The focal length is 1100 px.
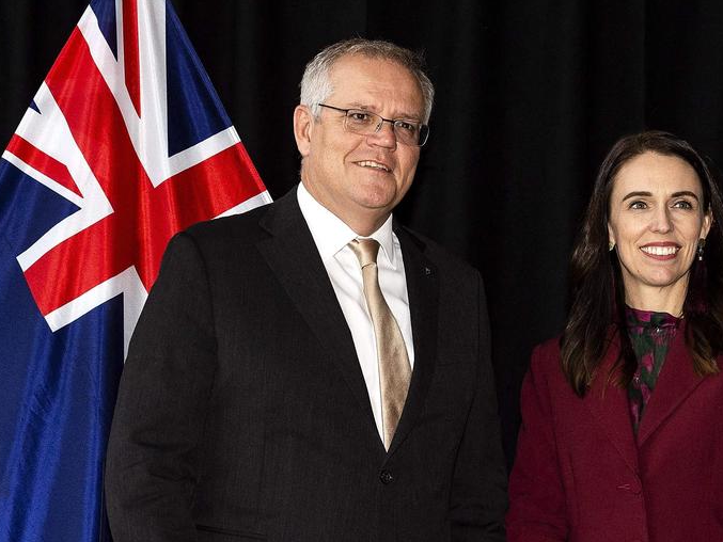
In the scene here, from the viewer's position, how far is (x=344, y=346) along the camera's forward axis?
212 centimetres

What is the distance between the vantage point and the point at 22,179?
2878mm

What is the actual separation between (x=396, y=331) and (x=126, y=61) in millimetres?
1251

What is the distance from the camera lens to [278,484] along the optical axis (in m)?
2.08

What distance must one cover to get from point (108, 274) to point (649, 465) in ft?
4.68

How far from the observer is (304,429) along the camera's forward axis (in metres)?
2.09

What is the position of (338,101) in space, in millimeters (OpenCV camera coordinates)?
(-48, -349, 2278)

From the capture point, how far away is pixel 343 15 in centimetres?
331

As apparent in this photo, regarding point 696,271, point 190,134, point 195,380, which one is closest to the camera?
point 195,380

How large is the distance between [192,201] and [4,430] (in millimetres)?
722

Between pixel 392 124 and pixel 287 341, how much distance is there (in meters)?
0.51

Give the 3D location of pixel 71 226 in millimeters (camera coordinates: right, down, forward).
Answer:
(-719, -112, 2849)

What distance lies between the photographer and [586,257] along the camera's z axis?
2487 millimetres

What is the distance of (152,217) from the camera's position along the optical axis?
2.91m

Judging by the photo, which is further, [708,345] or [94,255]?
[94,255]

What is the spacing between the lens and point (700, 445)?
2192 mm

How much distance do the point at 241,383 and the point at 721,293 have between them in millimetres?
1065

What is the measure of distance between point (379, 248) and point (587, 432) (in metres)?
0.58

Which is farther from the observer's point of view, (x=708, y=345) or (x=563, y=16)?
(x=563, y=16)

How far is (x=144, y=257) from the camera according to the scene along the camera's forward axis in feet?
9.56

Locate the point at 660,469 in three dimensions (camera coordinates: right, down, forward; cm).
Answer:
(60, 40, 220)

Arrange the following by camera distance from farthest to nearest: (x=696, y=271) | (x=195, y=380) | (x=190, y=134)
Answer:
(x=190, y=134)
(x=696, y=271)
(x=195, y=380)

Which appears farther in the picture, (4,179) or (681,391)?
(4,179)
